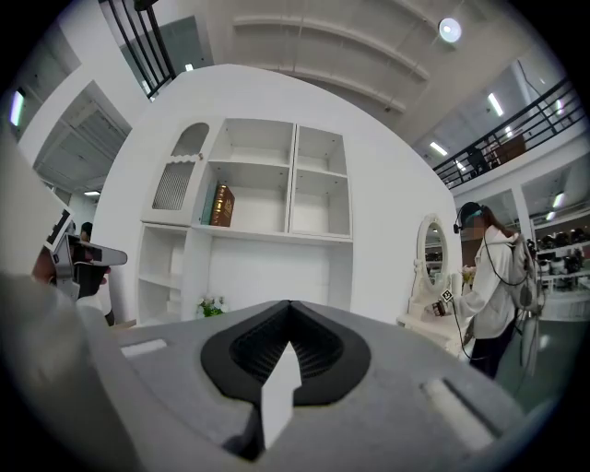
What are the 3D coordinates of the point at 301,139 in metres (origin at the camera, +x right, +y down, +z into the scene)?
(0.049, -0.576, 0.761)

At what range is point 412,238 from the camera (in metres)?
0.96

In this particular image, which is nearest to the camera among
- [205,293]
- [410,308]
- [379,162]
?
[205,293]

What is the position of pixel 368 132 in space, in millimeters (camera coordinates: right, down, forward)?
(725, -990, 1091)

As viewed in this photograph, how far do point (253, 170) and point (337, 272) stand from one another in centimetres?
66.7

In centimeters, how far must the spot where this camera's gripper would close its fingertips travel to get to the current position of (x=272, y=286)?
68.4

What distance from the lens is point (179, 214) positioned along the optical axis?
47.9 cm

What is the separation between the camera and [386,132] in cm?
116.9

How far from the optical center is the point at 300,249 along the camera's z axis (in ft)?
2.62

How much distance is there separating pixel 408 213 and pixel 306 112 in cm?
125.0

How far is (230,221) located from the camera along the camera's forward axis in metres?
0.74

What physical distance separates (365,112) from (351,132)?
563 millimetres

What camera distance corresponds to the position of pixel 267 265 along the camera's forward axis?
753 mm

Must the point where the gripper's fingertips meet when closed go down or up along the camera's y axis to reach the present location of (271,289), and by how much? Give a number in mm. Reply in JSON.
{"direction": "down", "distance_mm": 253}

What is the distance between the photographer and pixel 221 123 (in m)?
0.59

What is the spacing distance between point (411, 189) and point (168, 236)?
6.293ft

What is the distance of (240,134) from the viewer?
724mm

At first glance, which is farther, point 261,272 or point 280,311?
point 261,272

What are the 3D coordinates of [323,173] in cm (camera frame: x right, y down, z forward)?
(14.0, -28.8, 63.3)

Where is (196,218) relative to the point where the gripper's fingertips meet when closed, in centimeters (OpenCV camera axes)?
(-41.3, -11.6, 42.6)

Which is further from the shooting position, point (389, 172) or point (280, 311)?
point (389, 172)

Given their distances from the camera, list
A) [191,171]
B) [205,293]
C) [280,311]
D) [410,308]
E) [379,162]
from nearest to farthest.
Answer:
[280,311] < [191,171] < [205,293] < [410,308] < [379,162]

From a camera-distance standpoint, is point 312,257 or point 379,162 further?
point 379,162

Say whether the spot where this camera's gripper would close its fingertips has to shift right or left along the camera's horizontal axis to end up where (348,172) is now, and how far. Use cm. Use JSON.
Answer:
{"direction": "right", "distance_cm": 28.2}

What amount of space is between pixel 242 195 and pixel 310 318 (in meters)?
0.83

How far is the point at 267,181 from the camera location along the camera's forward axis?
0.73m

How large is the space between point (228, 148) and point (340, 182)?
0.71 meters
